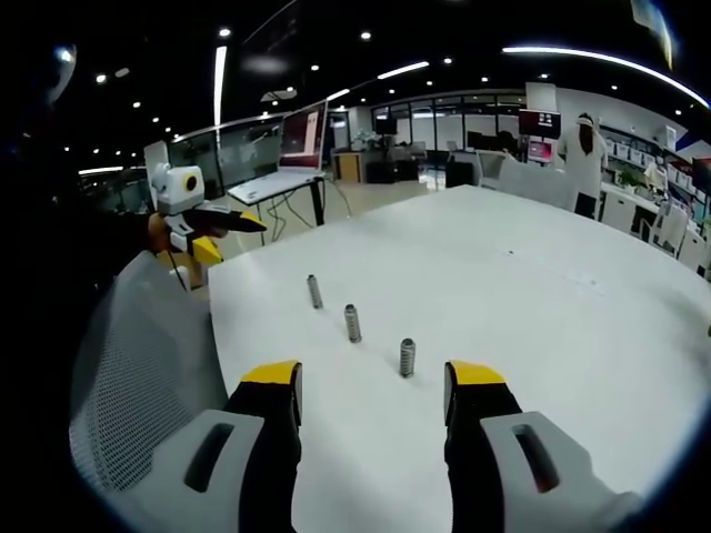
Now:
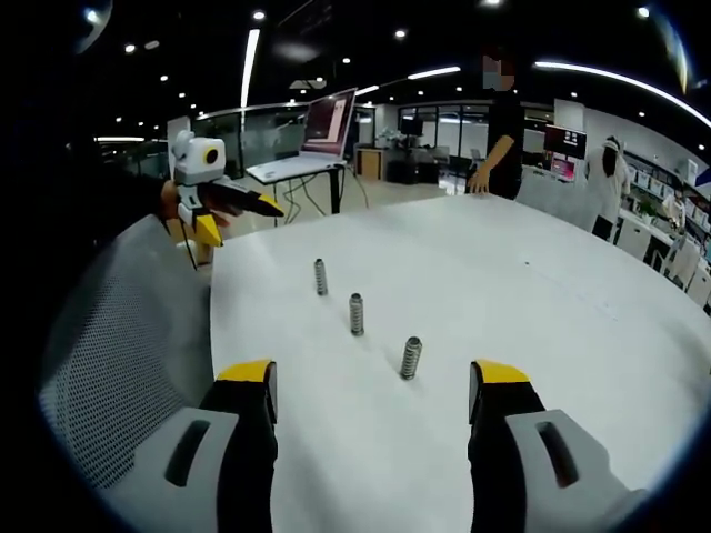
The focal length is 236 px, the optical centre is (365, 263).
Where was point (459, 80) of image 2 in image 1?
[428, 74]
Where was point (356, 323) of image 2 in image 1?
[352, 331]
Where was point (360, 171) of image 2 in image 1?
[339, 176]
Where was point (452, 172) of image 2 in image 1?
[431, 166]
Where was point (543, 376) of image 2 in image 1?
[535, 360]
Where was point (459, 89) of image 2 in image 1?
[429, 83]
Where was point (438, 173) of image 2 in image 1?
[417, 169]
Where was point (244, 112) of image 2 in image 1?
[219, 130]
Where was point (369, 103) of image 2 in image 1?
[341, 107]
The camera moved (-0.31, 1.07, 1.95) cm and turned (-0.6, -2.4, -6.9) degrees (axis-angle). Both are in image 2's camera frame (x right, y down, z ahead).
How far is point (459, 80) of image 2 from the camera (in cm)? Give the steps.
Same point in image 1: (428, 74)
Lens distortion: too large to triangulate
Estimated depth ≈ 381.9 cm
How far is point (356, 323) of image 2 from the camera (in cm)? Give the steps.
Same point in image 1: (352, 331)
Lens distortion: small
Corrected for the turn = (352, 331) rotated by (0.6, 2.4, 6.9) degrees = (354, 327)
Parallax in y = 327 − 323 = 4 px, too small to triangulate
Estimated depth ≈ 27.6 cm
